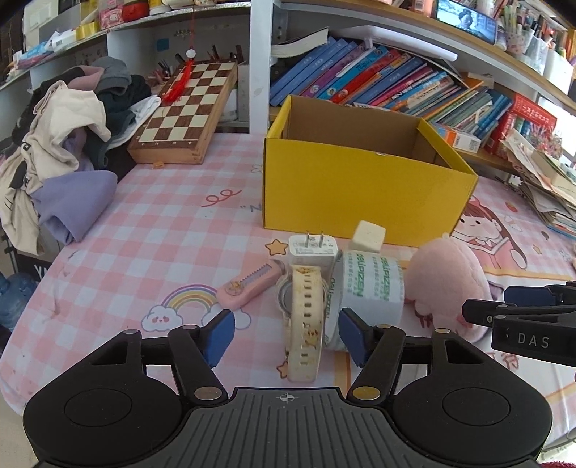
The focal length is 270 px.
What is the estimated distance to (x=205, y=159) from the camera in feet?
1.525

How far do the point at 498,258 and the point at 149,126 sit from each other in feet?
2.111

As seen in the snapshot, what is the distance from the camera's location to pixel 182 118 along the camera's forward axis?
1.441ft

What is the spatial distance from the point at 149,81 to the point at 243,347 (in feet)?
2.514

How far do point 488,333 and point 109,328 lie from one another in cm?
37.7

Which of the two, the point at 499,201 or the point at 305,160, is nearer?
the point at 305,160

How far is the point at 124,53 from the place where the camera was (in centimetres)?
52.8

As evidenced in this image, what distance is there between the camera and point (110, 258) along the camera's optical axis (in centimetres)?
27.7

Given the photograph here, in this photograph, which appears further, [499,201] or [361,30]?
[499,201]

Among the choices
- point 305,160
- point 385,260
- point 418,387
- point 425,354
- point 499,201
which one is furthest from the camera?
point 499,201

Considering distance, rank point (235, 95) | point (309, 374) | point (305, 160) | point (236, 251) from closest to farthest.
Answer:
point (309, 374) → point (305, 160) → point (236, 251) → point (235, 95)

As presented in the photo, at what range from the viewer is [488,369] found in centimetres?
5.6

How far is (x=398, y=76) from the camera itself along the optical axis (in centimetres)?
51.9

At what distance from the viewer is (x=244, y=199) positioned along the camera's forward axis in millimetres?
376

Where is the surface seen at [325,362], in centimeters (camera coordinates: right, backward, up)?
(3.2, -20.9, -10.9)

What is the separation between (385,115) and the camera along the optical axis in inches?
16.14

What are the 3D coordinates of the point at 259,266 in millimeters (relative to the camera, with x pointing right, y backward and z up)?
(-31, -286, -35)

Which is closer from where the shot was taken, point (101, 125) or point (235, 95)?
point (101, 125)

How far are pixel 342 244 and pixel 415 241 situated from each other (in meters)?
0.097

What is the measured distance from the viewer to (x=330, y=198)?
290 millimetres

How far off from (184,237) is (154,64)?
0.750m

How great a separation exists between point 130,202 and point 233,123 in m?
0.363

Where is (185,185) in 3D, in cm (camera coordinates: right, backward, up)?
(-16.1, -39.9, 7.8)
